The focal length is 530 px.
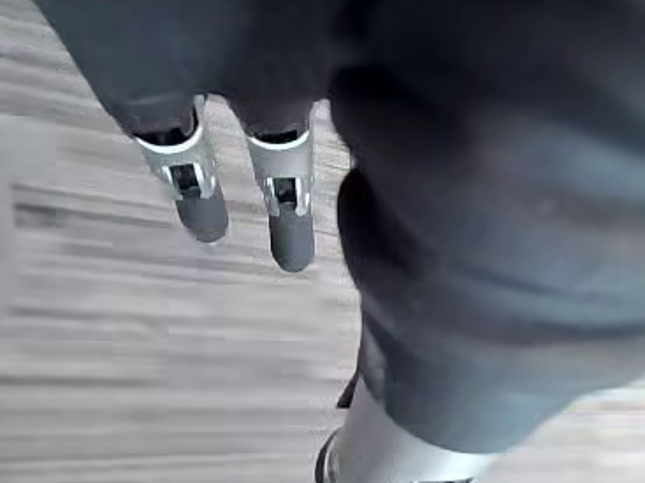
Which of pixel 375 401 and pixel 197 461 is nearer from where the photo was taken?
pixel 375 401

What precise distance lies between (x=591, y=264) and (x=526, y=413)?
27 millimetres

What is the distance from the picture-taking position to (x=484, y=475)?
0.621 m

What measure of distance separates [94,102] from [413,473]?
1.800ft

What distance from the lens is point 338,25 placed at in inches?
2.83

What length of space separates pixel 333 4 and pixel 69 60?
1.843 feet

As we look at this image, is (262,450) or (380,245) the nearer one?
(380,245)

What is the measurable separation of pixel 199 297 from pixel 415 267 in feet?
1.672

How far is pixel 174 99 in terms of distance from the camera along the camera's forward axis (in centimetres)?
10.9

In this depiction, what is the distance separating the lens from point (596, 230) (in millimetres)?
59

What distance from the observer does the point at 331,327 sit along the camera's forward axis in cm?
59.2

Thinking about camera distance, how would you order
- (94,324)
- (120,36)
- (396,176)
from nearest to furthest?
(396,176), (120,36), (94,324)

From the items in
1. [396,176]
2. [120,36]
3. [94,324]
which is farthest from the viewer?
[94,324]

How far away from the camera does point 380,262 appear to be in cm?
7.0

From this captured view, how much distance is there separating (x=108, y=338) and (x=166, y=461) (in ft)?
0.442

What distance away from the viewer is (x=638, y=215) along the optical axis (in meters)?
0.058

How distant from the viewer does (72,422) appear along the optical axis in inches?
19.58

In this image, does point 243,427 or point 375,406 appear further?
point 243,427

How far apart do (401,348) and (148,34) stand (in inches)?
2.44

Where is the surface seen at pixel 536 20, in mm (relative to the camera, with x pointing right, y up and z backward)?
(20, 20, -52)

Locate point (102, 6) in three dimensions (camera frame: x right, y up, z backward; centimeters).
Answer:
(-3.0, 3.2, -8.2)

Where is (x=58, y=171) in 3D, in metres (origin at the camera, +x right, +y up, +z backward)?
(-0.247, 0.062, -0.536)

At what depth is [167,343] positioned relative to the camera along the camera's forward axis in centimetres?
53.6
